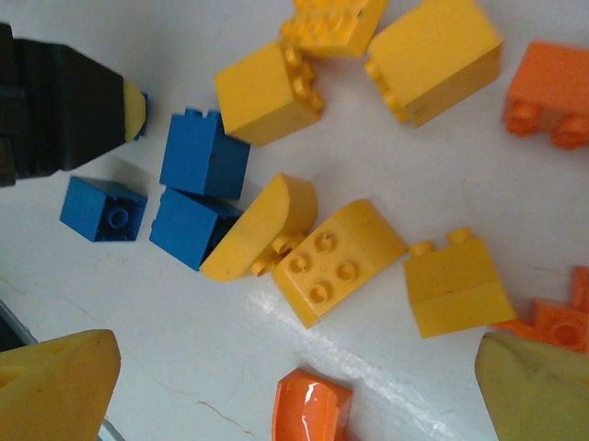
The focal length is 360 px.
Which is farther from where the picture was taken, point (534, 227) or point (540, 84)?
point (534, 227)

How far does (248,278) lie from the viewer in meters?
0.202

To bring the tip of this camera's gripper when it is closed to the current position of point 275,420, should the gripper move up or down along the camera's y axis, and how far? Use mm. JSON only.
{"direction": "down", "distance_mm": 61}

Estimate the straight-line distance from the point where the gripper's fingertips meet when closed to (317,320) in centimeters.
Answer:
7.7

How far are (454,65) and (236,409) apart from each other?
0.199m

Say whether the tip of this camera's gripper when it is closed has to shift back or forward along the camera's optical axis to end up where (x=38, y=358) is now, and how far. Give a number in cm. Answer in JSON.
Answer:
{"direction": "back", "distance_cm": 2.0}

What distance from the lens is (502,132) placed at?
0.147 meters

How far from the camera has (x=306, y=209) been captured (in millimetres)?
171

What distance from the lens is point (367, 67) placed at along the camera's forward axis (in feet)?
0.475

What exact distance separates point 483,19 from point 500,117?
0.133 ft

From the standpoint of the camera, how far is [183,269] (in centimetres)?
22.4

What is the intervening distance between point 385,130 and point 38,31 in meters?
0.324

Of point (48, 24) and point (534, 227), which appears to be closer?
point (534, 227)

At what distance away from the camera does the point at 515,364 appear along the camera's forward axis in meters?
0.079

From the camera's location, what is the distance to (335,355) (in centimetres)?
17.7

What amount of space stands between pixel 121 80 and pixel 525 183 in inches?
7.93

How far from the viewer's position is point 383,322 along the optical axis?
0.167 meters

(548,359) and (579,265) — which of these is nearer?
(548,359)

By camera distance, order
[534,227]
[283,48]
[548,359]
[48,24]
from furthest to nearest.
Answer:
[48,24] > [283,48] > [534,227] > [548,359]

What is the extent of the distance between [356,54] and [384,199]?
0.064 metres

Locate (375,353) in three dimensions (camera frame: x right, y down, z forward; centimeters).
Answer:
(3.9, 6.2, 16.8)

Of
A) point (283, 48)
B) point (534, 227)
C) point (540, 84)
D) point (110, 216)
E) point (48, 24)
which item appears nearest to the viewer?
point (540, 84)

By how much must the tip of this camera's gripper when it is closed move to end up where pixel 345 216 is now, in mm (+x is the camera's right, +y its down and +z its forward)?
(22, -35, 66)

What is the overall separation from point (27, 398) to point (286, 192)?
11.2cm

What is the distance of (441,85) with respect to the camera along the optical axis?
0.133 meters

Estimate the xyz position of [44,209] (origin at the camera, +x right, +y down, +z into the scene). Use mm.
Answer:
(-206, -9, 297)

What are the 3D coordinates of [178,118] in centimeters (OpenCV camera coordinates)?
(-6.0, -5.4, 18.8)
